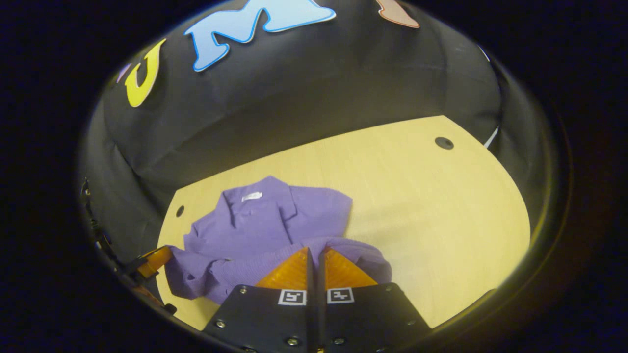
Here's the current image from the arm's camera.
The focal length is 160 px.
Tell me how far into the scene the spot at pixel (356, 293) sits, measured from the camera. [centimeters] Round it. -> I'd estimate 6cm.
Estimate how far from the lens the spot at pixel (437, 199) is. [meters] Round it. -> I'd say 0.18m.
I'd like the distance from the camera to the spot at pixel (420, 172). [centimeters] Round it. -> The spot at pixel (420, 172) sits about 23cm away.
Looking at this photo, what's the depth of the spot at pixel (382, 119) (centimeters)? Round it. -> 36cm or so.
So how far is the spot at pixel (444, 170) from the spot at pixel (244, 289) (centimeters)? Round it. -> Around 33cm.
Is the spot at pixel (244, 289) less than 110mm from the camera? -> Yes.
